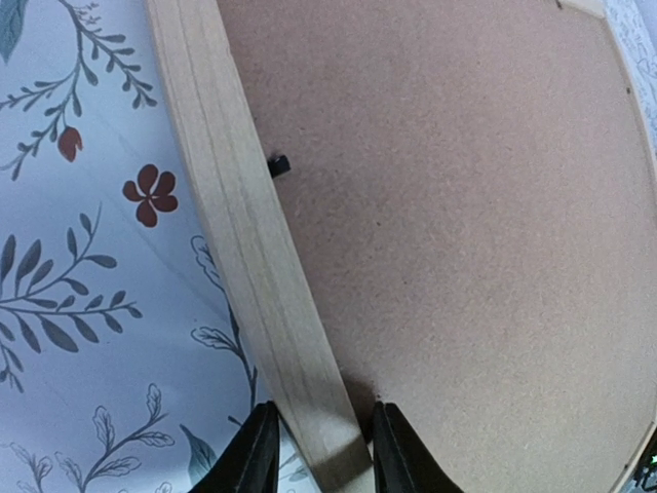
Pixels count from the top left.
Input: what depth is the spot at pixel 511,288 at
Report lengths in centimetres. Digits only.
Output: 12.4
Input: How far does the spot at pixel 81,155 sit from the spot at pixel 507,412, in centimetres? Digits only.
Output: 18.4
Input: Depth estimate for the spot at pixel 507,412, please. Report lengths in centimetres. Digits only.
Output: 12.5
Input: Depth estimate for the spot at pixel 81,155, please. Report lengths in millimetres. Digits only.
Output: 83
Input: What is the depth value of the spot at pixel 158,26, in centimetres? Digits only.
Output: 8.0
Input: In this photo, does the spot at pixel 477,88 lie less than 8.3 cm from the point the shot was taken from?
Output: no
